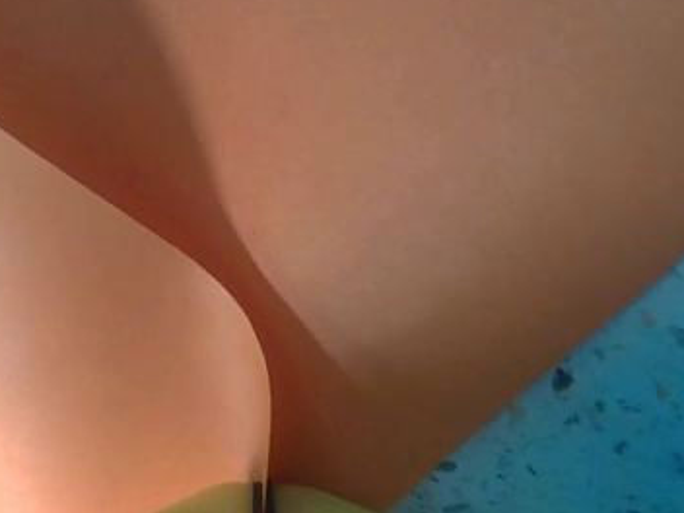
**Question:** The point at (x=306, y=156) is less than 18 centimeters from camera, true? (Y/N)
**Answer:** Y

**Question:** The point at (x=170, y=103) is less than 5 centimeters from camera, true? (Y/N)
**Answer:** N

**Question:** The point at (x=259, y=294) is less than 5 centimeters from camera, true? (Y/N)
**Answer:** N

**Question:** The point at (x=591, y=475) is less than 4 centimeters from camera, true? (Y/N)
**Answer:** N

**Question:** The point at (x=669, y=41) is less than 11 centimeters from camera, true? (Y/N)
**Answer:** Y

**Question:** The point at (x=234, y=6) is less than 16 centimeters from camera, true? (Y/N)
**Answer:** Y

